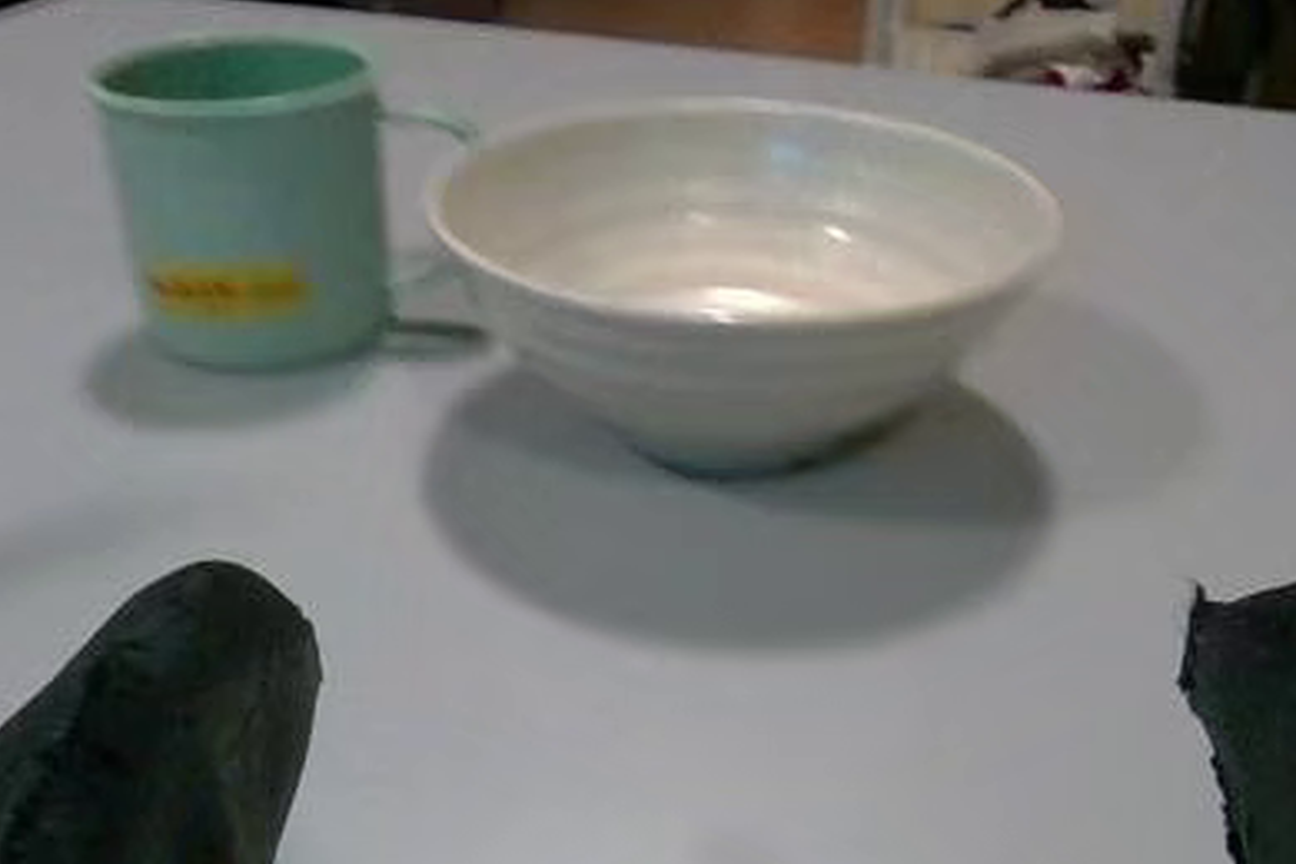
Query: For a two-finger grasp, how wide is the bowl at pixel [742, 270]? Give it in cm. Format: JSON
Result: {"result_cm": 13.3}
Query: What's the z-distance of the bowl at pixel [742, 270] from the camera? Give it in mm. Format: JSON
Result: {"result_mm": 410}
